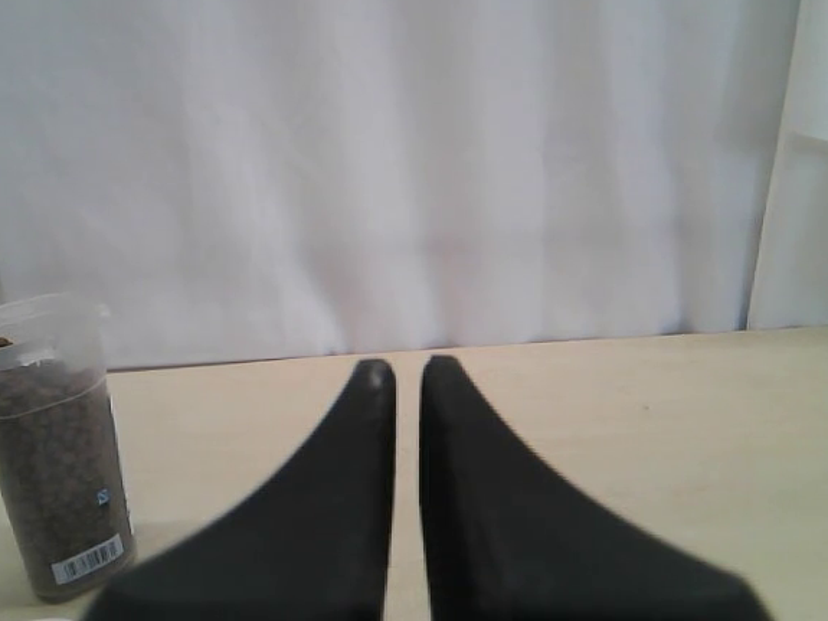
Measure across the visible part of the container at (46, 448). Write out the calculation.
Actual size ~ 18.0 cm
Opposite edges: (16, 301), (91, 588)
Size in pixels = sqrt((91 - 16)**2 + (588 - 301)**2) = 297 px
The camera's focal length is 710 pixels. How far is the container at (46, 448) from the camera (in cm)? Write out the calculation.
Depth = focal length * actual size / size in pixels = 710 * 18.0 / 297 = 43.0 cm
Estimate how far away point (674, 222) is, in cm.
69.3
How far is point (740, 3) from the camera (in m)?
0.629
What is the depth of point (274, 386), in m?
0.675
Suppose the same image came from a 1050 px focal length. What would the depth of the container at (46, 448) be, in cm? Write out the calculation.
Depth = focal length * actual size / size in pixels = 1050 * 18.0 / 297 = 63.6 cm
